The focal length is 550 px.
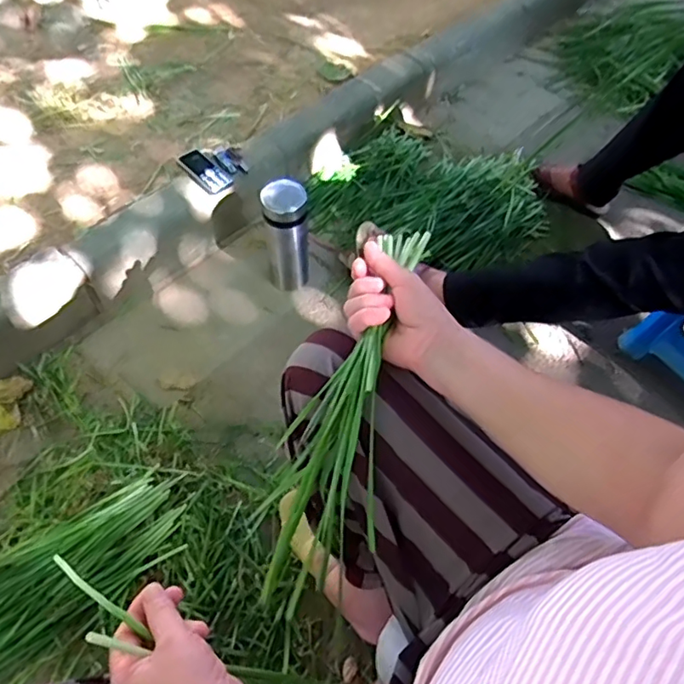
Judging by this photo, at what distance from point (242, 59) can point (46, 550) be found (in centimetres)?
135.1

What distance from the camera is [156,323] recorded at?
1111 millimetres

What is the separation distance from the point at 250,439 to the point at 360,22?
1.35 metres

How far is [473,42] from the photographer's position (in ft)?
4.90

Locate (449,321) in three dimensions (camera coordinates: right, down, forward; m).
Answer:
(0.099, -0.019, 0.501)

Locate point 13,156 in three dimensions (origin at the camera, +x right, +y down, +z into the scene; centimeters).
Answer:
(-74.2, -42.0, 123.5)

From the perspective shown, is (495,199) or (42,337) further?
(495,199)

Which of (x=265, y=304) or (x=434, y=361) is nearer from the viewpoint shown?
(x=434, y=361)

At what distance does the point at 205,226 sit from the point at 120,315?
10.18 inches

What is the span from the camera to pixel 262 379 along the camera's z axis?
103.7 centimetres

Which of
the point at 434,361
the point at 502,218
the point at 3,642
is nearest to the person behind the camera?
the point at 434,361

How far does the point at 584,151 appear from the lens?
1.45m

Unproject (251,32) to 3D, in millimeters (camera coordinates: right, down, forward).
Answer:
(-272, -928, 1642)

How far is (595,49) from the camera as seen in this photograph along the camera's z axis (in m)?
1.74

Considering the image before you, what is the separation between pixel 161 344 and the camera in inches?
42.64

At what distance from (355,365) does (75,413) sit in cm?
69.1

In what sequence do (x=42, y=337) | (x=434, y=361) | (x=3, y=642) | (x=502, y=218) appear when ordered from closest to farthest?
(x=434, y=361), (x=3, y=642), (x=42, y=337), (x=502, y=218)

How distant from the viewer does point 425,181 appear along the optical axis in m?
1.34

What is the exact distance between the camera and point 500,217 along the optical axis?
4.099 feet

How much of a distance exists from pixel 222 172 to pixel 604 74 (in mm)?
1272

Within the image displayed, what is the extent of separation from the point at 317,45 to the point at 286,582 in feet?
4.82

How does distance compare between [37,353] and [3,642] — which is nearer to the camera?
[3,642]

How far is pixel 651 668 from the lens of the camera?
0.23 meters
